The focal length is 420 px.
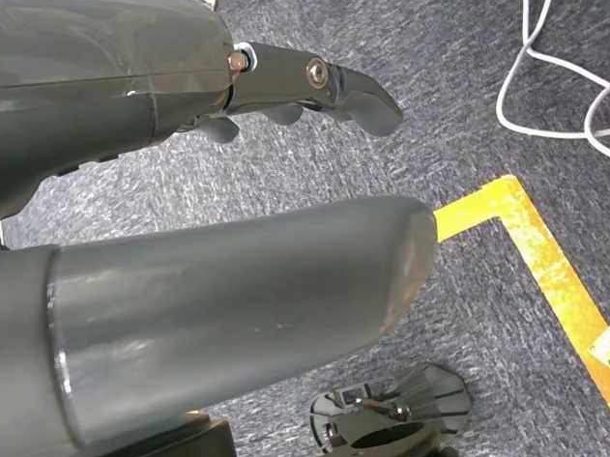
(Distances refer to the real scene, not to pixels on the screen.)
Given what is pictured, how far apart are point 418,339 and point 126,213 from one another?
1.842ft

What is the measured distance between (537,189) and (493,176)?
0.169ft

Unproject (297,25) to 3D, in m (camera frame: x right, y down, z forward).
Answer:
(-0.014, -0.341, 0.696)

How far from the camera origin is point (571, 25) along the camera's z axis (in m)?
0.528

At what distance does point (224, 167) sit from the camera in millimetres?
699

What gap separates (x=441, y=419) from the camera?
1.631 ft

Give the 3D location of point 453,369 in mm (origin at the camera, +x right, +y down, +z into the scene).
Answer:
(178, 170, 512)

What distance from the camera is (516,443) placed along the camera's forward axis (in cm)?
47.3

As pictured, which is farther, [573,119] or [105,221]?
[105,221]

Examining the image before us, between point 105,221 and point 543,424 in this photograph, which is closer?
point 543,424

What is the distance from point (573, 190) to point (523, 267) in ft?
0.339

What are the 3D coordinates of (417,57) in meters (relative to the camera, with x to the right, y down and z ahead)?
(0.159, -0.245, 0.604)

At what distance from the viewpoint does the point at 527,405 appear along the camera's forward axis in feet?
1.561

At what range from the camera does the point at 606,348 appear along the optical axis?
0.456 metres

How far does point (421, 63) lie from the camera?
1.966 ft

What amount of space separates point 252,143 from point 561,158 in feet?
1.417

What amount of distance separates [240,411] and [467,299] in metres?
0.361

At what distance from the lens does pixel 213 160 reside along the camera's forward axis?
2.336 feet

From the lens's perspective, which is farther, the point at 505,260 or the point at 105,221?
the point at 105,221

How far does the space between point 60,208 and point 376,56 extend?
0.695m

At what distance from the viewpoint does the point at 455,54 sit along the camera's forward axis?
0.581m
